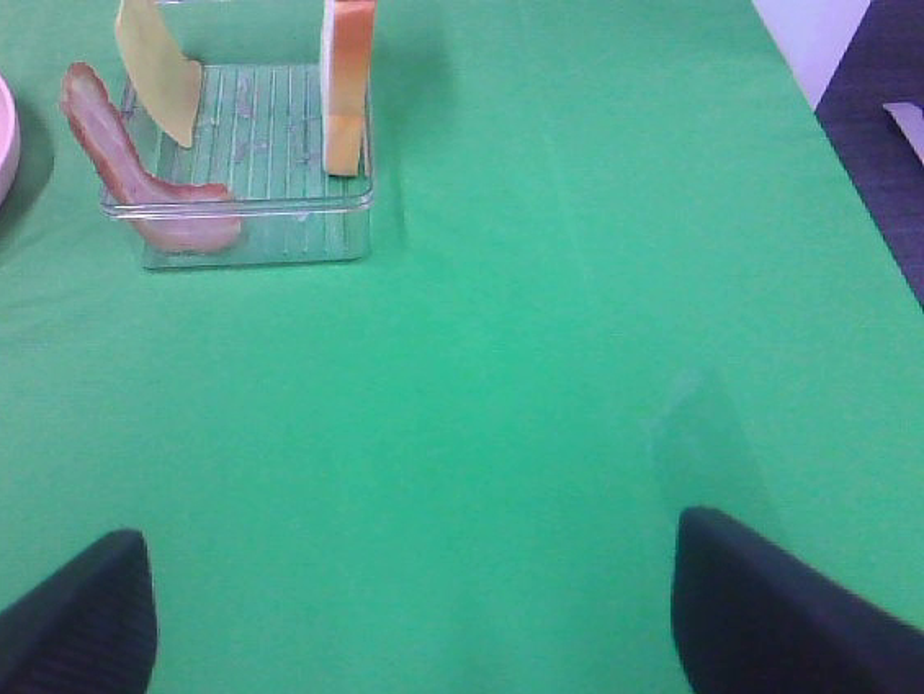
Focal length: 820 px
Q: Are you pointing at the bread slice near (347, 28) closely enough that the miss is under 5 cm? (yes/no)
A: No.
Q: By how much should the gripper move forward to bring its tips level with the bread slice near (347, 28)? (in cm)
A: 31.9
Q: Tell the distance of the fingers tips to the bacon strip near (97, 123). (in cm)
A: 33.9
